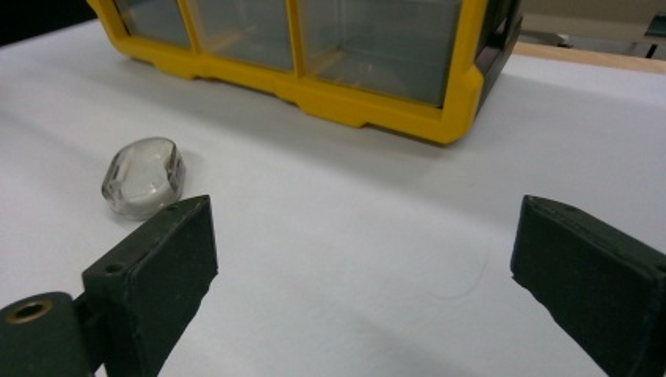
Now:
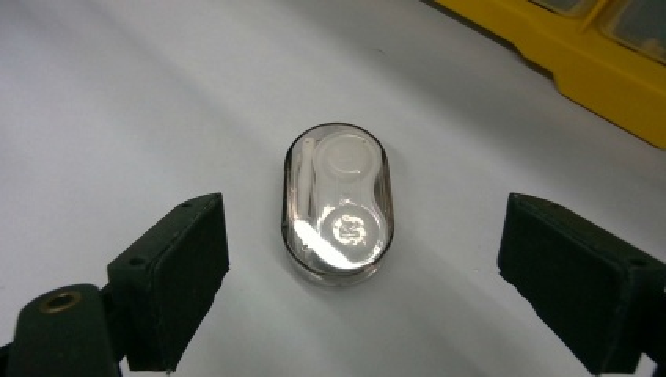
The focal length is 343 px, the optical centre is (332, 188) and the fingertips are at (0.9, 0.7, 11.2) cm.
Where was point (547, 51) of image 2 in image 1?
[288, 91]
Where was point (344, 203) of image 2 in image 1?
[146, 172]
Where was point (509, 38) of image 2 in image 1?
[271, 90]
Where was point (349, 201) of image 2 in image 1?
[149, 171]
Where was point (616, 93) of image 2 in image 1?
[326, 104]
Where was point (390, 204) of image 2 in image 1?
[177, 170]
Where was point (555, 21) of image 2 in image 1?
[286, 77]
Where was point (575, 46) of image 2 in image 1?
[299, 85]
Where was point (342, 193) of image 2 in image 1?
[146, 168]
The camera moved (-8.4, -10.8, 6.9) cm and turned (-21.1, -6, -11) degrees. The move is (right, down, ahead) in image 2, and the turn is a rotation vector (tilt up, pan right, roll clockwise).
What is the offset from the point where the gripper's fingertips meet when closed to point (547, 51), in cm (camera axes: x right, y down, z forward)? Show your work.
Same point in image 1: (288, 91)
Lens distortion: small
Corrected for the turn = (288, 91) rotated by (21.1, 6, 11) degrees = (356, -72)
Disparity in x = 356 − 547 = -191 px
Pixels from centre = 356 − 332 = 24 px
Depth = (focal length × move right − pixels from centre × move ahead) ÷ disparity = (343 × (-8.4) − 24 × 6.9) ÷ (-191) = (-2881.2 − 165.6) ÷ (-191) = -3046.8 ÷ (-191) = 16.0 cm
Right of the camera ≈ 10.2 cm
Down from the camera ≈ -6.5 cm
Offset = (right, down, depth) − fingertips = (10.2, -6.5, 16.0) − (0.9, 0.7, 11.2) = (9.3, -7.2, 4.8) cm
Between the fingers? no
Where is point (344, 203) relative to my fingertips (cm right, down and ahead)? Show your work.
Same point in image 1: (146, 172)
Lens distortion: small
Corrected for the turn = (146, 172) rotated by (21.1, 6, 11) degrees = (192, 6)
Disparity in y = 6 − 203 = -197 px
Pixels from centre = 6 − 188 = -182 px
Depth = (focal length × move down − pixels from centre × move ahead) ÷ disparity = (343 × (-10.8) − (-182) × 6.9) ÷ (-197) = (-3704.4 − (-1255.8)) ÷ (-197) = -2448.6 ÷ (-197) = 12.4 cm
Right of the camera = (x − centre x) × depth ÷ focal length = (344 − 332) × 12.4 ÷ 343 = 0.4 cm
Down from the camera = (y − centre y) × depth ÷ focal length = (203 − 188) × 12.4 ÷ 343 = 0.5 cm
Offset = (right, down, depth) − fingertips = (0.4, 0.5, 12.4) − (0.9, 0.7, 11.2) = (-0.5, -0.2, 1.2) cm
Between the fingers? maybe
